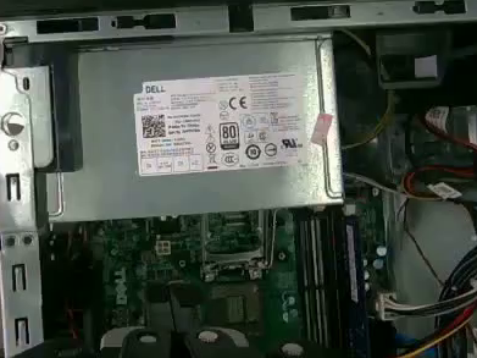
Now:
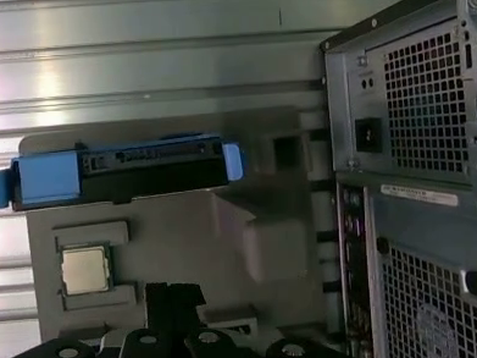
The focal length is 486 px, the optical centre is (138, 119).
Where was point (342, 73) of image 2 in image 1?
hidden
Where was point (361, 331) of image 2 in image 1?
hidden
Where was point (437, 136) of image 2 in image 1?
hidden
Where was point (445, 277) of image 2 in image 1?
hidden
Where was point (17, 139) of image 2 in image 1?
out of view
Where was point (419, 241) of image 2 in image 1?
hidden
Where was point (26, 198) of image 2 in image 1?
out of view
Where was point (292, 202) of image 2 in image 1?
hidden
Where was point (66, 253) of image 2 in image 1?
out of view
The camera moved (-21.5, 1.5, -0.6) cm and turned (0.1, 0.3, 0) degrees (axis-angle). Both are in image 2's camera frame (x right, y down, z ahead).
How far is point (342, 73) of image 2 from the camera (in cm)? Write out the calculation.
Same point in image 1: hidden, so can't triangulate
Depth: about 37.3 cm
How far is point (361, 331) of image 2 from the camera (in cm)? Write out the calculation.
Same point in image 1: hidden, so can't triangulate
Depth: about 34.0 cm
